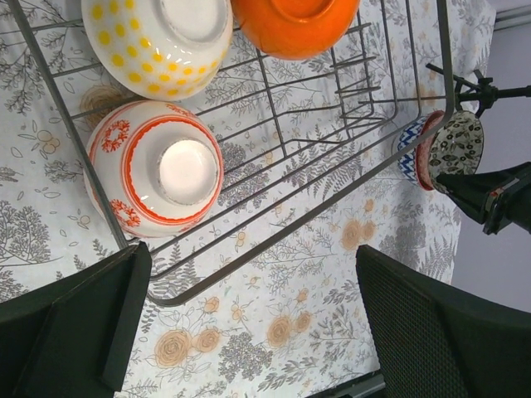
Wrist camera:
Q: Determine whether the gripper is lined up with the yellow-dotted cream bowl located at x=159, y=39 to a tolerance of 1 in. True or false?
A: false
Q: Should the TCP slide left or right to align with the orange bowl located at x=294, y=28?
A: right
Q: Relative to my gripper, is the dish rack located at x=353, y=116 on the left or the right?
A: right
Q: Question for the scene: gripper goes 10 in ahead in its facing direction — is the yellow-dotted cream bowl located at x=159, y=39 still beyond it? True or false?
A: false
